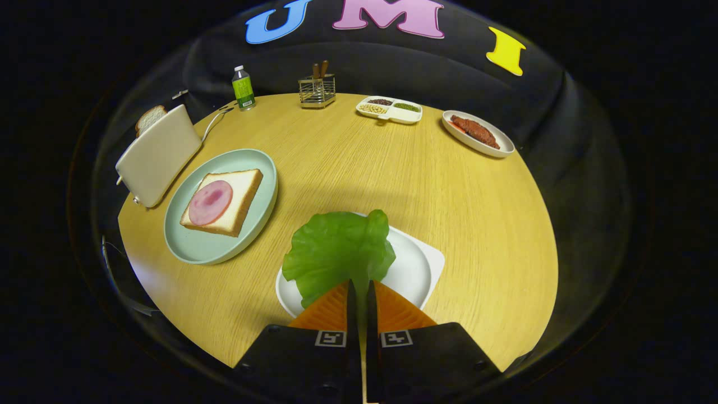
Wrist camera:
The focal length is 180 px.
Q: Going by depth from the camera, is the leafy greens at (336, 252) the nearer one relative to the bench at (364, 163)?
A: Yes
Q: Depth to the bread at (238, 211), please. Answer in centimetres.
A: Its depth is about 18.9 centimetres.
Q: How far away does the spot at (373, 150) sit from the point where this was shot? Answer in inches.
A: I'd estimate 12.1 inches.
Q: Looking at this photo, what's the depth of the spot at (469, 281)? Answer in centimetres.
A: The depth is 17.6 centimetres.
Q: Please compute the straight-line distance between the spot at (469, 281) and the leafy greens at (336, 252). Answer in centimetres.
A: Around 16.1 centimetres.
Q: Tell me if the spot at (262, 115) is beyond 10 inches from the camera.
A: Yes
